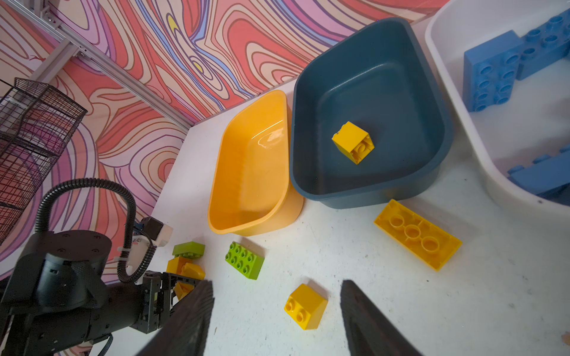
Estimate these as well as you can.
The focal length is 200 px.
Prompt: Is there more horizontal room between the blue lego at (491, 60) and the right edge of the photo than between it and the left edge?
Response: No.

Prompt: In the camera's view, would moving the gripper a little to the left bring it sideways nearer to the yellow lego at (353, 141)?
Response: No.

Prompt: In the camera view, is neither 'the gripper is left of the yellow lego at (353, 141)' nor 'the yellow lego at (353, 141) is right of the gripper' false?
Response: Yes.

